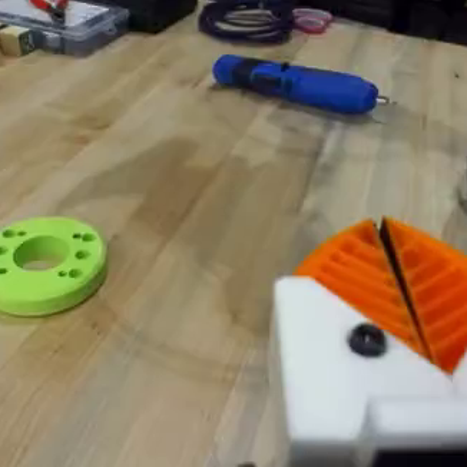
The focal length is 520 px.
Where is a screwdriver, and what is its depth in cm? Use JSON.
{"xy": [335, 92], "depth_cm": 60.6}
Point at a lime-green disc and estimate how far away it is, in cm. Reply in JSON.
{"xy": [39, 268], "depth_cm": 38.4}
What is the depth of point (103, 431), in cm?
29.1
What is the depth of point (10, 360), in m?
0.321
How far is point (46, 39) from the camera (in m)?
0.693
